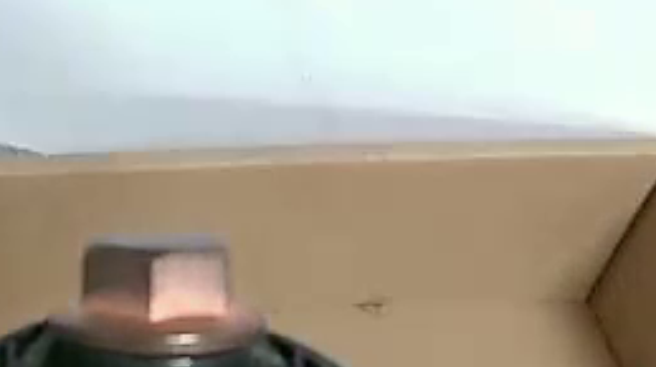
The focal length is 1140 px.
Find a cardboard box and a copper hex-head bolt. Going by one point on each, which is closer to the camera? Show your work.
Cardboard box: at (558, 307), depth ≈ 27.9 cm
Copper hex-head bolt: at (158, 297), depth ≈ 10.6 cm
Comparison: 10.6 < 27.9
Closer to the camera: copper hex-head bolt
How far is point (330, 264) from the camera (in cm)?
25.8
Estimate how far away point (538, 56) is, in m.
0.256
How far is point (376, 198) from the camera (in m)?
0.248
